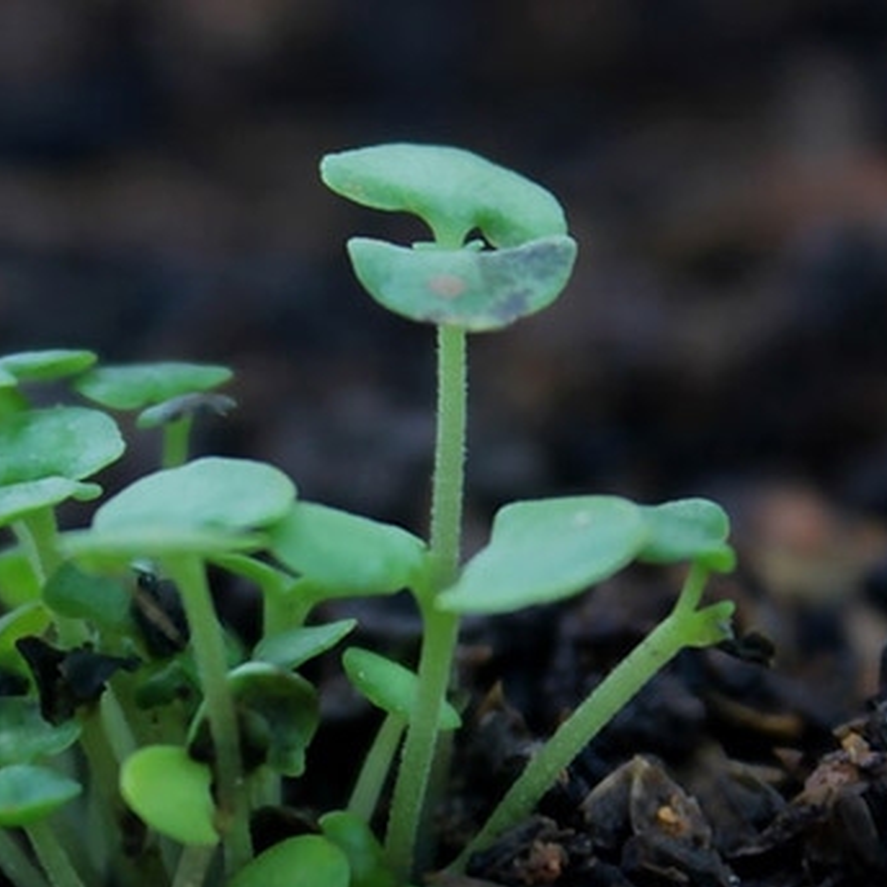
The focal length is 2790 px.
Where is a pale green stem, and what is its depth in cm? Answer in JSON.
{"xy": [431, 614], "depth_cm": 8.6}
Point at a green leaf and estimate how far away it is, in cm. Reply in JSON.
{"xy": [447, 192], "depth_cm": 9.1}
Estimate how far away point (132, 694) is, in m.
0.095
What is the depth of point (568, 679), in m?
0.109
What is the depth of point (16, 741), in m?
0.090
